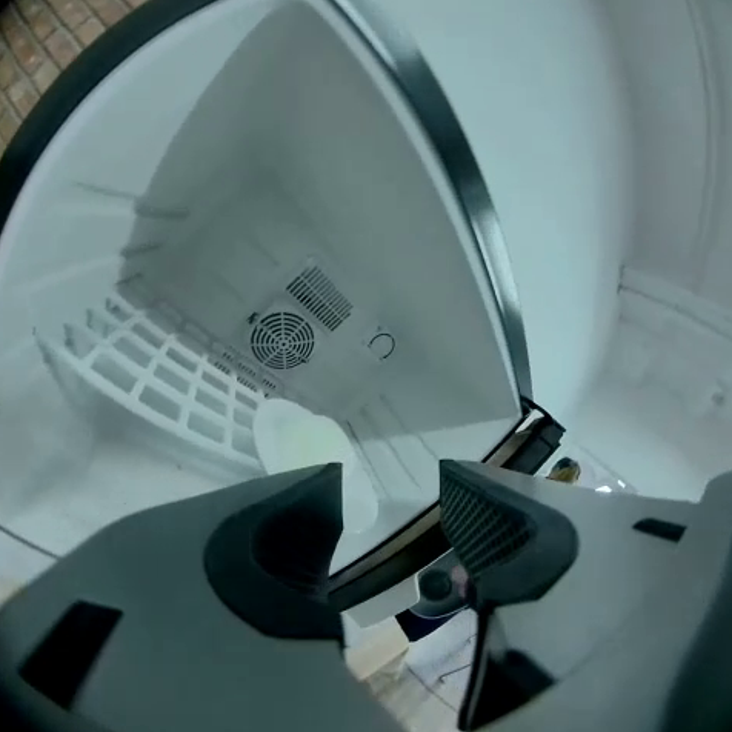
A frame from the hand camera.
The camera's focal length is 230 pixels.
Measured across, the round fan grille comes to 8.0 centimeters.
